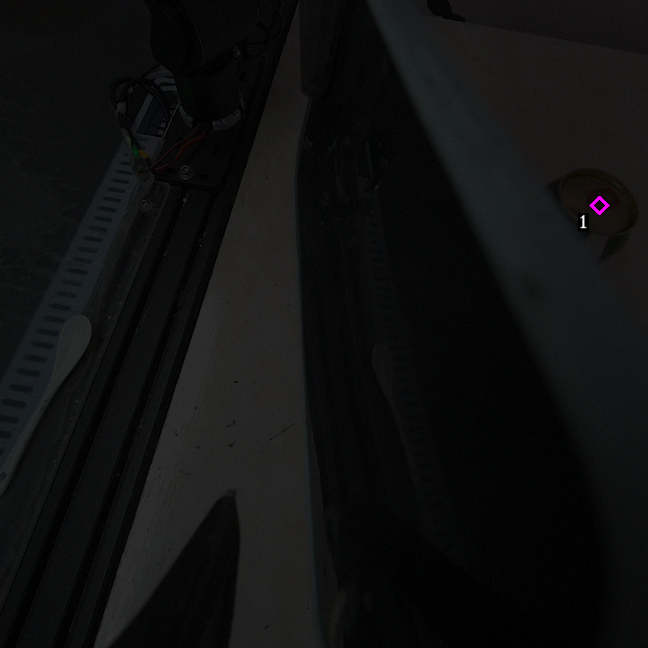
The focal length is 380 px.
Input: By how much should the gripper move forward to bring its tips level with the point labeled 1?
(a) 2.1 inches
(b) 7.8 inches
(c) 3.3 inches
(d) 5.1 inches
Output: b
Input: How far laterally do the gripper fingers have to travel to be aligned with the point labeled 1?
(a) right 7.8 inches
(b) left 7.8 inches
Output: a
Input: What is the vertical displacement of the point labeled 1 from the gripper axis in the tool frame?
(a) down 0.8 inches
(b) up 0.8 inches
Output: b
